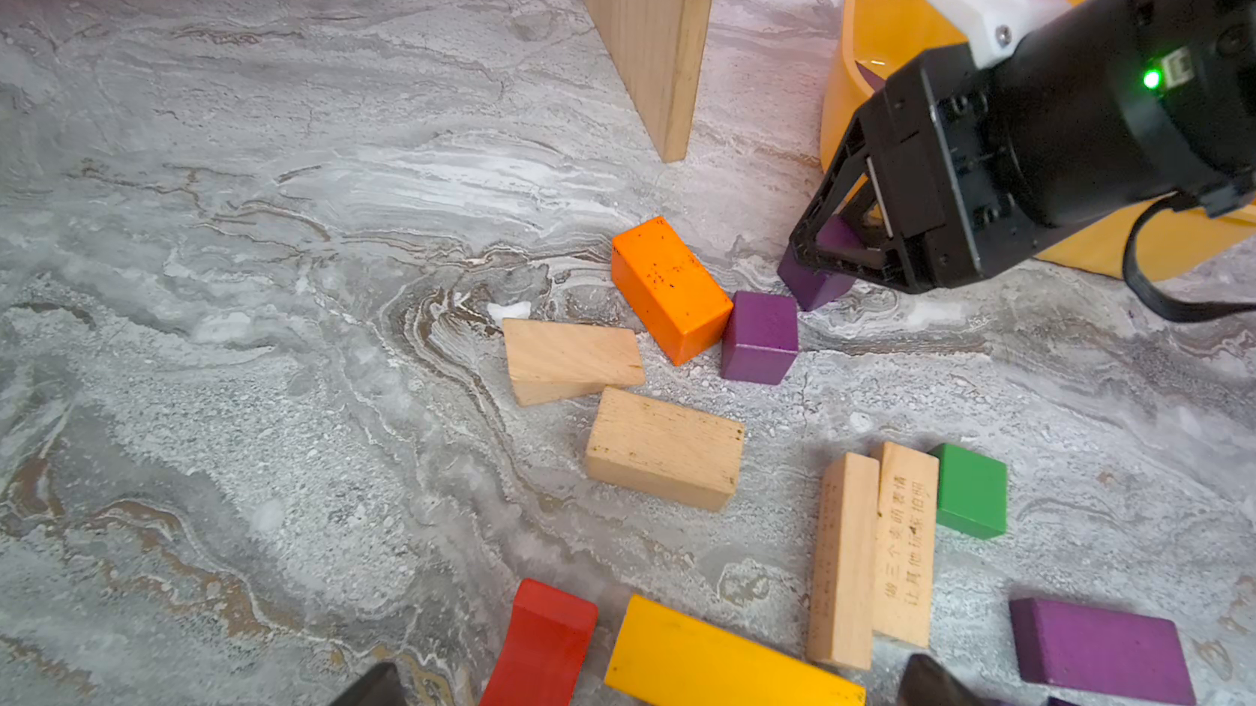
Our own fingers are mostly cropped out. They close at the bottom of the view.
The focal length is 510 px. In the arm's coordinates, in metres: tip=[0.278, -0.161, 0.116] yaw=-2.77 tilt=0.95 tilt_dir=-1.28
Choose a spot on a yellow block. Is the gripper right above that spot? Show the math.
Yellow block: at (702, 673)
Where the gripper would land: (624, 676)
Error right in the picture ≈ 0.027 m
Error up in the picture ≈ 0.001 m
Picture right, in the arm's axes = (cos(yaw), sin(yaw)) = (cos(-2.77), sin(-2.77)) = (-0.932, -0.363)
Picture up, in the arm's axes = (-sin(yaw), cos(yaw)) = (0.363, -0.932)
Move = error right × picture right + error up × picture up = 0.027 × (-0.932, -0.363) + 0.001 × (0.363, -0.932) = (-0.025, -0.011) m
Goal = tip + move = (0.278, -0.161) + (-0.025, -0.011) = (0.253, -0.172) m
Distance to move = √((-0.025)² + (-0.011)²) = 0.027 m
Lined up (within 0.02 m)? 0.027 ≥ 0.02, so no
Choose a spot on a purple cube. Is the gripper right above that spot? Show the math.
Purple cube: at (762, 333)
Where the gripper would land: (624, 676)
Error right in the picture ≈ 0.057 m
Error up in the picture ≈ 0.126 m
Picture right, in the arm's axes = (cos(yaw), sin(yaw)) = (cos(-2.77), sin(-2.77)) = (-0.932, -0.363)
Picture up, in the arm's axes = (-sin(yaw), cos(yaw)) = (0.363, -0.932)
Move = error right × picture right + error up × picture up = 0.057 × (-0.932, -0.363) + 0.126 × (0.363, -0.932) = (-0.007, -0.138) m
Goal = tip + move = (0.278, -0.161) + (-0.007, -0.138) = (0.271, -0.299) m
Distance to move = √((-0.007)² + (-0.138)²) = 0.138 m
Lined up (within 0.02 m)? 0.138 ≥ 0.02, so no
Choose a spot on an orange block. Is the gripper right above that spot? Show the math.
Orange block: at (672, 292)
Where the gripper would land: (624, 676)
Error right in the picture ≈ 0.017 m
Error up in the picture ≈ 0.145 m
Picture right, in the arm's axes = (cos(yaw), sin(yaw)) = (cos(-2.77), sin(-2.77)) = (-0.932, -0.363)
Picture up, in the arm's axes = (-sin(yaw), cos(yaw)) = (0.363, -0.932)
Move = error right × picture right + error up × picture up = 0.017 × (-0.932, -0.363) + 0.145 × (0.363, -0.932) = (0.037, -0.141) m
Goal = tip + move = (0.278, -0.161) + (0.037, -0.141) = (0.315, -0.302) m
Distance to move = √(0.037² + (-0.141)²) = 0.146 m
Lined up (within 0.02 m)? 0.146 ≥ 0.02, so no
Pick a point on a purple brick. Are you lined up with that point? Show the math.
Purple brick: at (1087, 648)
Where the gripper would land: (624, 676)
Error right in the picture ≈ 0.181 m
Error up in the picture ≈ 0.008 m
Picture right, in the arm's axes = (cos(yaw), sin(yaw)) = (cos(-2.77), sin(-2.77)) = (-0.932, -0.363)
Picture up, in the arm's axes = (-sin(yaw), cos(yaw)) = (0.363, -0.932)
Move = error right × picture right + error up × picture up = 0.181 × (-0.932, -0.363) + 0.008 × (0.363, -0.932) = (-0.166, -0.073) m
Goal = tip + move = (0.278, -0.161) + (-0.166, -0.073) = (0.112, -0.234) m
Distance to move = √((-0.166)² + (-0.073)²) = 0.181 m
Lined up (within 0.02 m)? 0.181 ≥ 0.02, so no
